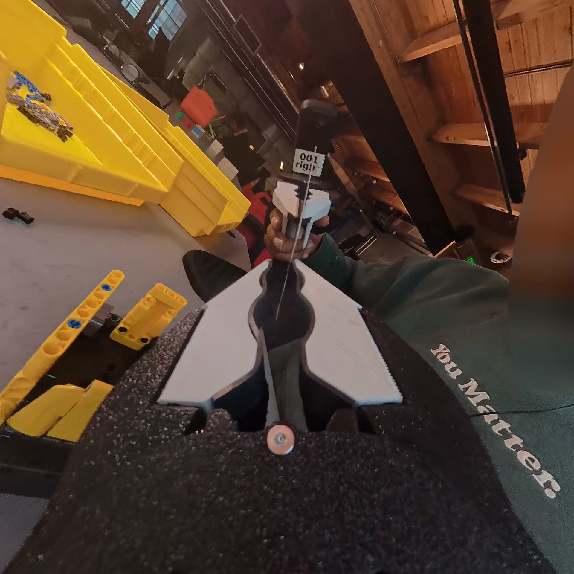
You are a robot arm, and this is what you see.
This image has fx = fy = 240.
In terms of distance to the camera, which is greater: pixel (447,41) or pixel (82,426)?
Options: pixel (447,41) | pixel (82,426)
pixel (447,41)

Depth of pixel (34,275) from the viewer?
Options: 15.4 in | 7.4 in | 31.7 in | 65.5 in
7.4 in

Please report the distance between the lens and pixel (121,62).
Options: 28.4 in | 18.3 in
28.4 in

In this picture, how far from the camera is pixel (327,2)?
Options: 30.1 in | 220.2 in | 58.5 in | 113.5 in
113.5 in

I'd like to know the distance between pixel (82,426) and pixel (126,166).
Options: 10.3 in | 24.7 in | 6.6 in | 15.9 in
15.9 in

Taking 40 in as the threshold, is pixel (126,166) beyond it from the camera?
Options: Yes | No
No

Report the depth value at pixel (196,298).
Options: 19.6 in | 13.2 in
13.2 in

